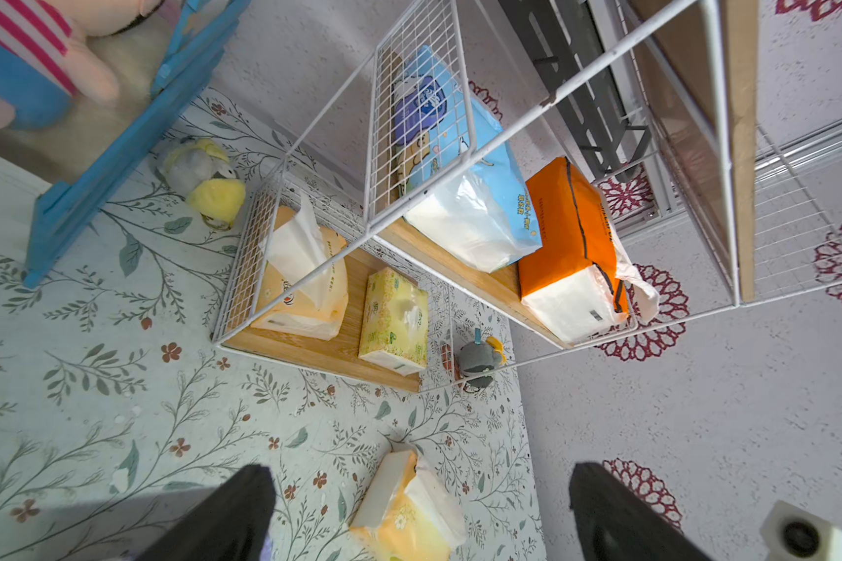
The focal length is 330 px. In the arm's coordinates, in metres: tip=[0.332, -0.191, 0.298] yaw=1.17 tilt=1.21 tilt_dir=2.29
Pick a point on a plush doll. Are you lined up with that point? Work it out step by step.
Plush doll: pixel (40, 62)
Going straight down, the gripper lands at: (151, 493)
Gap right in the image ~ -0.159 m
Gap up in the image ~ 0.215 m
Image right, in the arm's axes = (cos(yaw), sin(yaw)) = (cos(1.17), sin(1.17)) = (0.390, 0.921)
Image up, in the arm's axes = (-sin(yaw), cos(yaw)) = (-0.921, 0.390)
Move = gap right * image right + gap up * image up = -0.159 * (0.390, 0.921) + 0.215 * (-0.921, 0.390) = (-0.260, -0.063) m
Goal = tip + move = (0.332, -0.191) + (-0.260, -0.063) = (0.072, -0.254) m
Length of the move = sqrt((-0.260)**2 + (-0.063)**2) = 0.268 m
Lined up (within 0.02 m)? 0.268 >= 0.02, so no
